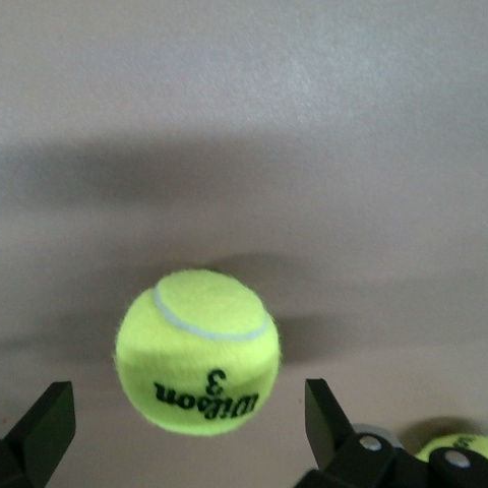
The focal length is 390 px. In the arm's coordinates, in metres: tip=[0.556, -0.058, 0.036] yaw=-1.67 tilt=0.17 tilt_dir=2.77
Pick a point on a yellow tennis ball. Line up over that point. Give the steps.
Yellow tennis ball: at (198, 351)
Where the gripper would land: (189, 388)
Error right in the image ≈ 0.005 m
Error up in the image ≈ 0.027 m
Image right, in the arm's axes = (cos(yaw), sin(yaw)) = (cos(-1.67), sin(-1.67)) = (-0.099, -0.995)
Image up, in the arm's axes = (-sin(yaw), cos(yaw)) = (0.995, -0.099)
Move = error right × image right + error up × image up = 0.005 × (-0.099, -0.995) + 0.027 × (0.995, -0.099) = (0.026, -0.008) m
Target = tip + move = (0.556, -0.058) + (0.026, -0.008) = (0.582, -0.066) m
Distance to move = √(0.026² + (-0.008)²) = 0.027 m
Already lined up (within 0.02 m)? 0.027 ≥ 0.02, so no
